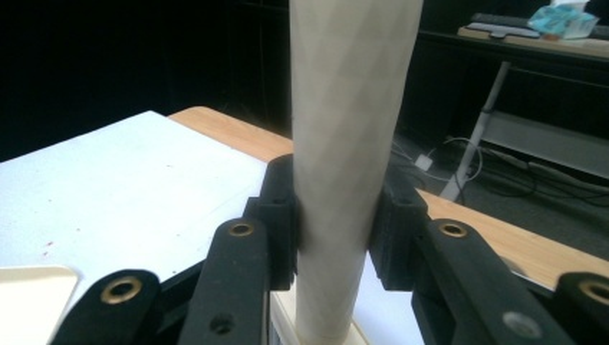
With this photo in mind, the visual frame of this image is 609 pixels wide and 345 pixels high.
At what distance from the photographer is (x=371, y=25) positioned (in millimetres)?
56

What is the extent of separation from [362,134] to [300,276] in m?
0.053

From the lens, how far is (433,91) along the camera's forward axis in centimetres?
154.3

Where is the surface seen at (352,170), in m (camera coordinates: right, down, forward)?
(0.011, 0.000, 0.073)

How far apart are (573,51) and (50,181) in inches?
42.38

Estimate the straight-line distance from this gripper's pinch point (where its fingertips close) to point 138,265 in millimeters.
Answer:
232

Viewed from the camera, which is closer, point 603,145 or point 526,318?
point 526,318

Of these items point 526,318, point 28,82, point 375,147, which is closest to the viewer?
point 526,318

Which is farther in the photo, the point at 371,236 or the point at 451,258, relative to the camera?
the point at 371,236

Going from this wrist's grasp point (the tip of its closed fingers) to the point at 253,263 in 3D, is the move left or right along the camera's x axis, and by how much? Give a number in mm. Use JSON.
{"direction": "left", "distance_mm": 19}

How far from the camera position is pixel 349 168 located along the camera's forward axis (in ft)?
0.237

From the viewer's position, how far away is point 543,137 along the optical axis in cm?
129.6

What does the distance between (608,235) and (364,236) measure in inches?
70.65

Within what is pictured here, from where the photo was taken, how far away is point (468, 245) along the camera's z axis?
6.6cm

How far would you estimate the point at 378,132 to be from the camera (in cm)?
6.9

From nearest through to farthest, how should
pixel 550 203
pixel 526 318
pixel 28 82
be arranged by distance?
pixel 526 318 → pixel 28 82 → pixel 550 203

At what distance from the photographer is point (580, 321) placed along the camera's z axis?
2.16 inches

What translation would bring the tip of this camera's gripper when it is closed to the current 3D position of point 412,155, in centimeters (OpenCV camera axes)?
(58.0, -9.4, 157.4)

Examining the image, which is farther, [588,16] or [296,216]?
[588,16]

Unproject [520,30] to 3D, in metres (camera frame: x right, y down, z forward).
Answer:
(0.645, -0.421, 0.922)

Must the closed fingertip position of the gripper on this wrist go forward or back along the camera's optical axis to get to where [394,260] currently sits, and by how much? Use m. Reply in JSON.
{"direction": "back", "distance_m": 0.033}

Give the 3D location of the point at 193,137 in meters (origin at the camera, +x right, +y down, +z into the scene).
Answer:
(-0.163, -0.051, 0.460)

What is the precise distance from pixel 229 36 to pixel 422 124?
3.472ft

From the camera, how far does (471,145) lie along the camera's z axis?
1.396m

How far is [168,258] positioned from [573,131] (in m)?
1.554

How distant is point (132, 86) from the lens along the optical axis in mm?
1155

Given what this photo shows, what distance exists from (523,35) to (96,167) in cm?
109.7
